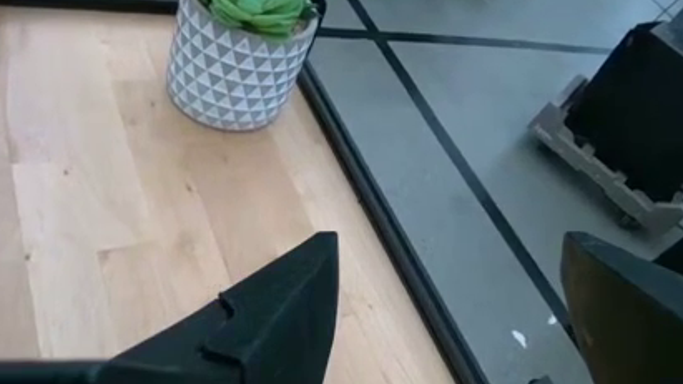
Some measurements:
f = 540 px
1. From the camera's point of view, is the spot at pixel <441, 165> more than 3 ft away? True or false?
true
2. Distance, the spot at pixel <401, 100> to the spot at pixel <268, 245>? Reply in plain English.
Straight-line distance, the spot at pixel <401, 100> to the spot at pixel <268, 245>: 5.8 ft.
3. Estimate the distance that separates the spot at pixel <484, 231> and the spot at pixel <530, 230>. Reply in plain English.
The 3D distance between the spot at pixel <484, 231> and the spot at pixel <530, 230> comes to 0.7 ft.
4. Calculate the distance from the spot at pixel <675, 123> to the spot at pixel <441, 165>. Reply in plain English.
The direct distance between the spot at pixel <675, 123> and the spot at pixel <441, 165> works out to 3.0 ft.
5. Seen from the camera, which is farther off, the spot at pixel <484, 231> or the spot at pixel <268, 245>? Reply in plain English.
Of the spot at pixel <484, 231> and the spot at pixel <268, 245>, the more distant from the viewpoint is the spot at pixel <484, 231>.
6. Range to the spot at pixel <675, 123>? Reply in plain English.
From the look of it, the spot at pixel <675, 123> is 6.3 ft from the camera.
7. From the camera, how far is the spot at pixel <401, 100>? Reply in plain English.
The spot at pixel <401, 100> sits 7.2 ft from the camera.
